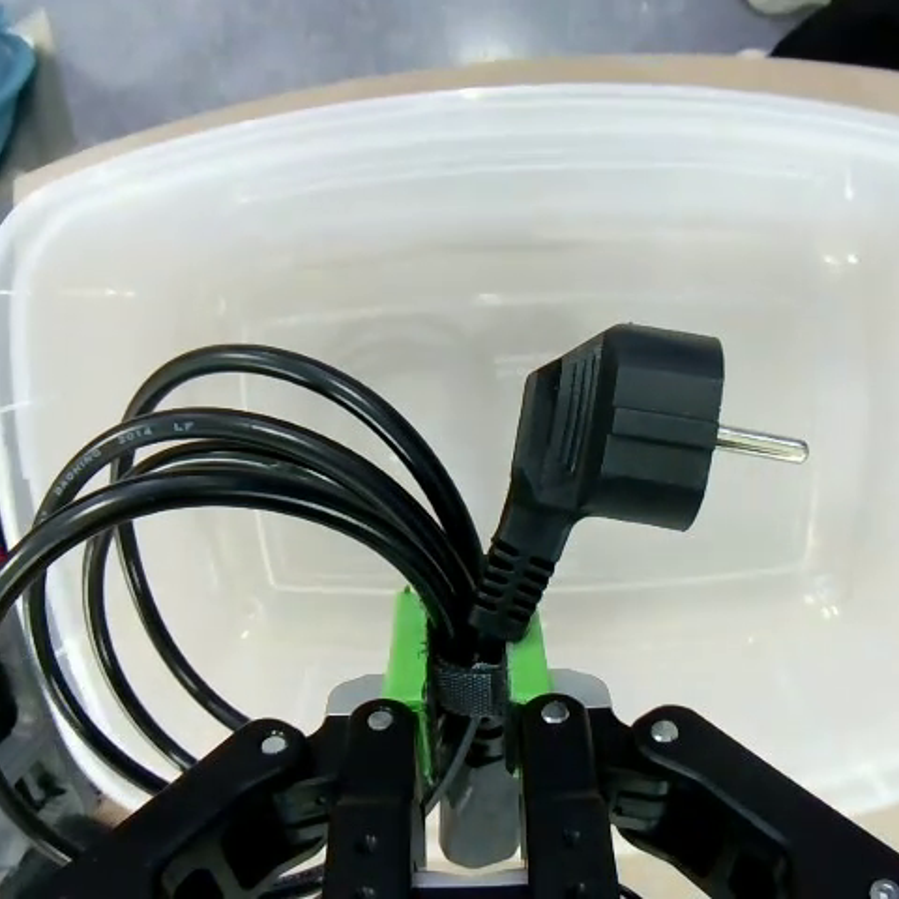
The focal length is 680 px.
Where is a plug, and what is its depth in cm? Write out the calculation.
Position in the image: (618, 431)
Endpoints: (537, 372), (630, 521)
Apparent size = √((630 − 537)² + (521 − 372)²) = 176 px
Actual size ≈ 3.0 cm
Distance from the camera = focal length × actual size ÷ apparent size = 680 × 3.0 ÷ 176 = 11.6 cm
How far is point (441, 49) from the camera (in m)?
1.021
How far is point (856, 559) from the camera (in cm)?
26.9
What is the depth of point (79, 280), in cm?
19.1
